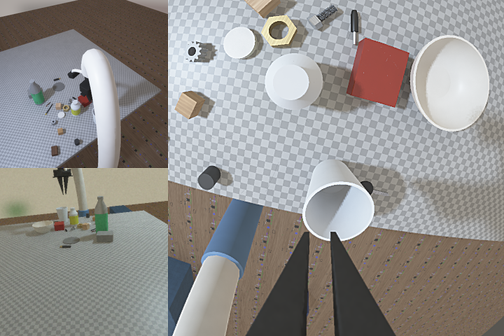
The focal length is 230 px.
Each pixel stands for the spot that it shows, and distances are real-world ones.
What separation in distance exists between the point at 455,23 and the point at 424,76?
11.0cm

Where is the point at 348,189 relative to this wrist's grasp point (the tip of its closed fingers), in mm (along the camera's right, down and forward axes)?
(29, -14, 184)

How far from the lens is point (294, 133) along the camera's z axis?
30.8cm

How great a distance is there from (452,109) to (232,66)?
12.63 inches

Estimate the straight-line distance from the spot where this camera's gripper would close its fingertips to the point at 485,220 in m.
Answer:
0.453

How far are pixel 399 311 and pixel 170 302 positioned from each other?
214.8 centimetres

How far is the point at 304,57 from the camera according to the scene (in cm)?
19.4

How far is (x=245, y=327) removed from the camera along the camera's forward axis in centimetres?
190.7

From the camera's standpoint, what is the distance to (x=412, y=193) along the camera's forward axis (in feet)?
1.209

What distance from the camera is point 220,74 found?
0.261m

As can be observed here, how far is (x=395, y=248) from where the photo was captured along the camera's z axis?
5.197 feet

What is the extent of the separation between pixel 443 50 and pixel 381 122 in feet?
0.466

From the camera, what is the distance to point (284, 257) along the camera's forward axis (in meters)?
1.503

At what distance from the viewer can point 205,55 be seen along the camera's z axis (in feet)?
0.789

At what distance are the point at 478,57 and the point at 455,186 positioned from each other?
0.751 ft

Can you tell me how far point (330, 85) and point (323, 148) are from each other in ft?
0.291

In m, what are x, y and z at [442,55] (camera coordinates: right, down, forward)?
(0.157, -0.161, 0.274)

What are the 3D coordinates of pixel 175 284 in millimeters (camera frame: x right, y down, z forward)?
(-1191, 888, 1230)

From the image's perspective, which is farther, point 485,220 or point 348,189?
point 485,220

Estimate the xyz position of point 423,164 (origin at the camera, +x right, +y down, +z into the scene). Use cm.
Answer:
(14.3, -0.6, 35.0)

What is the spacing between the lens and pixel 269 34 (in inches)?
9.35
